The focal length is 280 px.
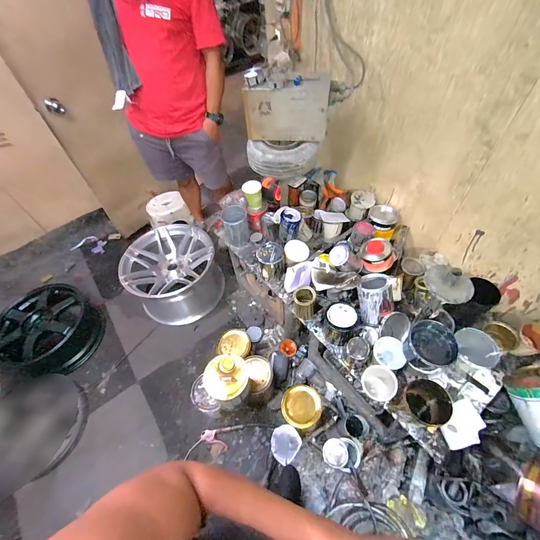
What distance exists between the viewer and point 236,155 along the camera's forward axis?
5.725 ft

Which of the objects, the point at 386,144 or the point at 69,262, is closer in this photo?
the point at 386,144

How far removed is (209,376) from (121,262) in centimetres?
98.2

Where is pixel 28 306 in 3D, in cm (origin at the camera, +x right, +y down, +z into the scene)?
(-141.1, 21.5, 165.7)

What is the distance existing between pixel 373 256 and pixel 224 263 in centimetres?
112.9

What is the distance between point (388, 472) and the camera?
1.184m

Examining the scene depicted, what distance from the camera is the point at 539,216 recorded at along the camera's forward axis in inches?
29.08

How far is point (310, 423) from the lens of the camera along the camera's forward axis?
3.768ft

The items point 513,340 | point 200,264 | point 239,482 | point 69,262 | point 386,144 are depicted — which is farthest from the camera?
point 69,262

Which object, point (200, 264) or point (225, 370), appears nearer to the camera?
point (225, 370)

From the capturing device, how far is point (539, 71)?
0.598m

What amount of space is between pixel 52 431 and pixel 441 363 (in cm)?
176.8

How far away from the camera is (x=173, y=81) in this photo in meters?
1.256

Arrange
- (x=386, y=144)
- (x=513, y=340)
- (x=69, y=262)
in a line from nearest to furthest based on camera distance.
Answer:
(x=513, y=340)
(x=386, y=144)
(x=69, y=262)

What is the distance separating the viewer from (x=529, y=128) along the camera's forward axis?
2.169 ft

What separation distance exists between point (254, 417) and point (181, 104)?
4.976 ft

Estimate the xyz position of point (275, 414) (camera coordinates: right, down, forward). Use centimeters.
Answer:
(2.9, 69.6, 137.0)

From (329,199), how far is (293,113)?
0.479 meters

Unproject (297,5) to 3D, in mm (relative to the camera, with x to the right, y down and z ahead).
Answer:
(91, -863, 927)

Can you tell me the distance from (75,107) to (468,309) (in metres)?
2.055

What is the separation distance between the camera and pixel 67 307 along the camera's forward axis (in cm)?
158.4

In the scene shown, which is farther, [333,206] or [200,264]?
[200,264]

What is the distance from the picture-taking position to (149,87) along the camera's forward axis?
1.253 meters
